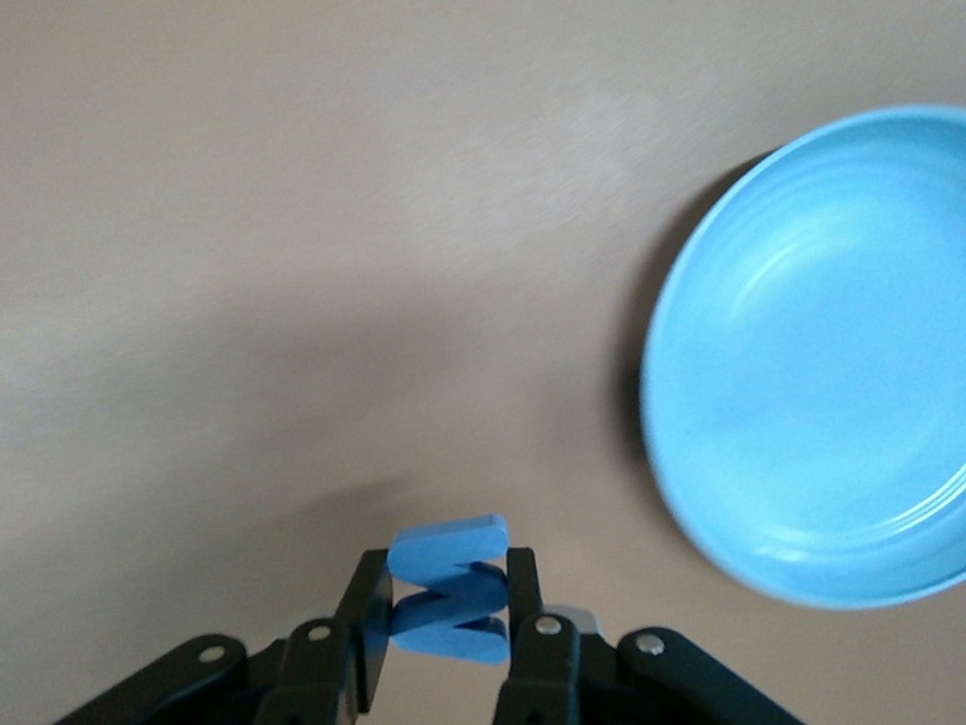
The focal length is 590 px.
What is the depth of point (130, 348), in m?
0.224
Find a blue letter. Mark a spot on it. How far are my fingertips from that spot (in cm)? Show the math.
Where the fingertips would meet: pixel (447, 577), depth ≈ 16.4 cm
Blue letter: pixel (449, 591), depth ≈ 15.1 cm
Forward = object depth − fingertip depth = 15.1 − 16.4 = -1.3 cm
Right of the fingertips ≈ 0.1 cm
Down from the fingertips ≈ -0.1 cm
Total distance = √(forward² + right² + down²) = √((-1.3)² + 0.1² + (-0.1)²) = 1.3 cm
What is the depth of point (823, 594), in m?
0.243
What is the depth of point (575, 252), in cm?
23.3
